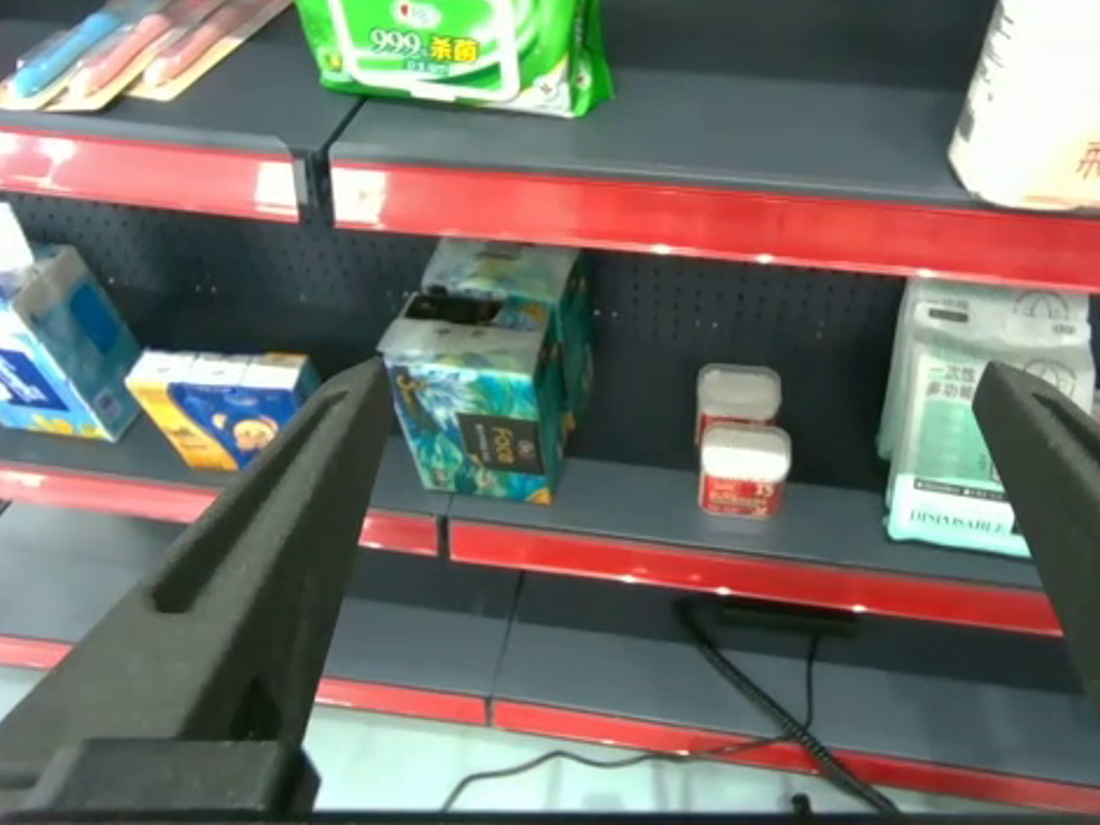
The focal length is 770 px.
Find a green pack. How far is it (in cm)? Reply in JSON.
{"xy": [474, 45], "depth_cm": 44.5}
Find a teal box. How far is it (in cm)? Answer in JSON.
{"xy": [469, 350], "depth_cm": 62.1}
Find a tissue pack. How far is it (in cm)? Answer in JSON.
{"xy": [220, 402], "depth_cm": 67.6}
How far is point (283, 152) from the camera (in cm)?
44.9
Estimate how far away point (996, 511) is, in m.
0.717
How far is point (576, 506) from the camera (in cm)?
74.3
